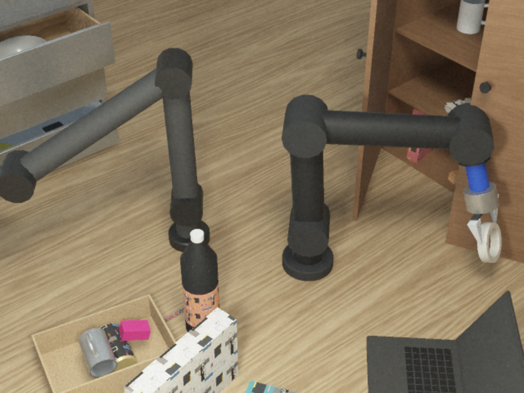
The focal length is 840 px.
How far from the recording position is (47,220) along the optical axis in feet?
7.98

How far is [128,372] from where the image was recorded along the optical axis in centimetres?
192.2

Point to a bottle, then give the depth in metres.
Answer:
[199, 280], 1.953 metres

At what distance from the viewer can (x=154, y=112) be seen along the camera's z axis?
2.88 meters

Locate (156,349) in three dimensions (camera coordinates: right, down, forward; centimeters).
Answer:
(-25.8, 37.4, 205.2)

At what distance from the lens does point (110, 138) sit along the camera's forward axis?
2675 mm

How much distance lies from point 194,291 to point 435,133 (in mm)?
685

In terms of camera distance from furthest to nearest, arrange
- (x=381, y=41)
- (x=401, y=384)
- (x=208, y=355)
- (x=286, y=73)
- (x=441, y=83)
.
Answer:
(x=286, y=73) → (x=441, y=83) → (x=381, y=41) → (x=401, y=384) → (x=208, y=355)

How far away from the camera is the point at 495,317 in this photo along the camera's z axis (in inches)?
76.48

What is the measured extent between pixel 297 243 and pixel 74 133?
627 mm

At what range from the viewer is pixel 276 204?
2.49 m

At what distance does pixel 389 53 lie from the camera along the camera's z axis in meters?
2.44

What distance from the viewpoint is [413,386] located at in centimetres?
195.1

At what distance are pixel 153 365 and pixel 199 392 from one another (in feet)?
0.53

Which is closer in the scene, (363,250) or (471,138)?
(471,138)

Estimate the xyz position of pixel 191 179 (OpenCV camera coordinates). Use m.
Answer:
(-0.184, -0.044, 2.201)

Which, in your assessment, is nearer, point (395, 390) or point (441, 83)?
point (395, 390)

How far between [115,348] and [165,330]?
129mm

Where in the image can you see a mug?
[97, 352]
